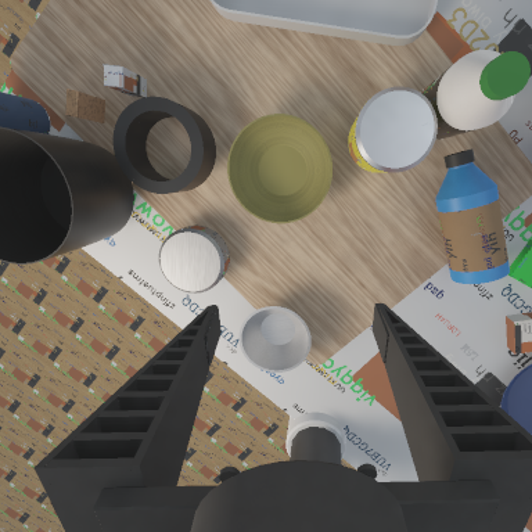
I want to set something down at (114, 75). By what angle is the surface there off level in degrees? about 1 degree
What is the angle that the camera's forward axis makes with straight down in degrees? about 18 degrees
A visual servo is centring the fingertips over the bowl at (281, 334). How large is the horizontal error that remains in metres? about 0.14m
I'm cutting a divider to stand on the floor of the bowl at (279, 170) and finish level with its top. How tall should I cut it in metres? about 0.03m
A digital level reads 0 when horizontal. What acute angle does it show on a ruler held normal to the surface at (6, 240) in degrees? about 1 degree
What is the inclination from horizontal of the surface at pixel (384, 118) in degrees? about 0 degrees
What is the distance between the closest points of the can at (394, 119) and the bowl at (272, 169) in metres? about 0.02m
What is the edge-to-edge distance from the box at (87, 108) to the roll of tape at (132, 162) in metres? about 0.04m
